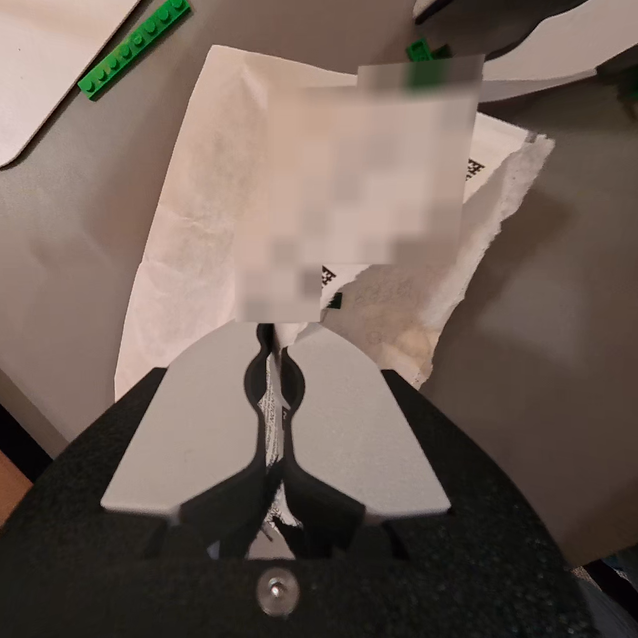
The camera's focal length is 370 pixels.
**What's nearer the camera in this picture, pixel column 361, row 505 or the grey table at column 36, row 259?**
Pixel column 361, row 505

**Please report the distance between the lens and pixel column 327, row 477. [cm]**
6.8 centimetres

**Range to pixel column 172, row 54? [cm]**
17.5 centimetres

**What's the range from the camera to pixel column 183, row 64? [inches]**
6.9 inches

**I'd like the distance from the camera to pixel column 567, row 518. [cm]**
25.8 centimetres

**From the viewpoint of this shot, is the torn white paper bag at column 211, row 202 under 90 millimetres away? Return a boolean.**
False

